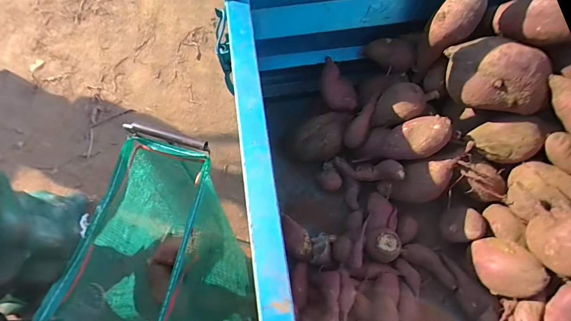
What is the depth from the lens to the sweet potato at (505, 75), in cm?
57.3
